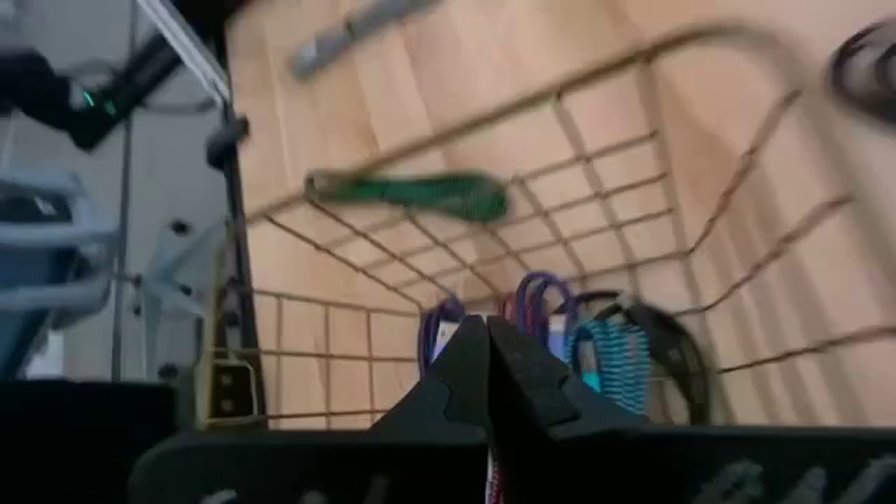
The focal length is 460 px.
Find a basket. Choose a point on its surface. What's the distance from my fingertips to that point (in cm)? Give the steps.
Where the fingertips would meet: at (488, 332), depth: about 10.9 cm
Basket: at (732, 233), depth: about 21.4 cm
Forward = object depth - fingertip depth = 21.4 - 10.9 = 10.5 cm
Right of the fingertips: about 12.7 cm
Down from the fingertips: about -2.9 cm
Distance = sqrt(forward^2 + right^2 + down^2) = sqrt(10.5^2 + 12.7^2 + (-2.9)^2) = 16.7 cm
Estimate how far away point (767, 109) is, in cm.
22.0
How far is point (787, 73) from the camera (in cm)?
21.9
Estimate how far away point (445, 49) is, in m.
0.34
